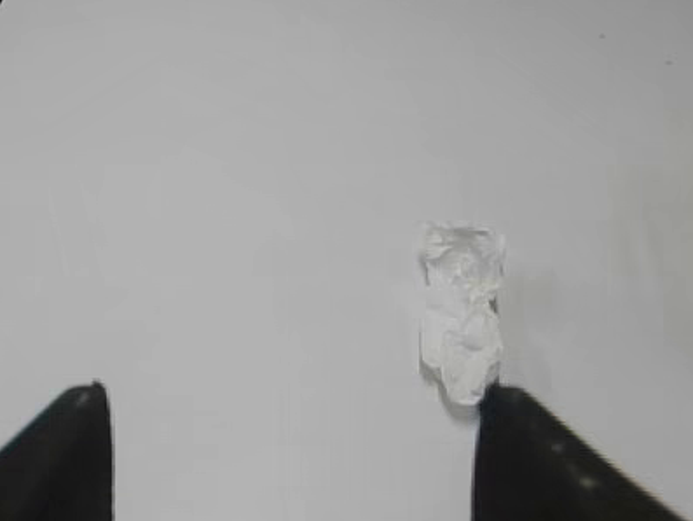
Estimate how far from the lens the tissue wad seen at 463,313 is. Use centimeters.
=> 43.3 centimetres
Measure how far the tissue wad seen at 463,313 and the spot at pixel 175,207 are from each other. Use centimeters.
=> 17.4 centimetres
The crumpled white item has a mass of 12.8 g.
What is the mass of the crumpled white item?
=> 12.8 g
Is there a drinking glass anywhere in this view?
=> No, there isn't.
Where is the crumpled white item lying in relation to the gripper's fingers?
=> It is lying on a pale flat surface, next to the tip of the right finger.
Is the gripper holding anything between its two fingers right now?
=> No, nothing is gripped between them.
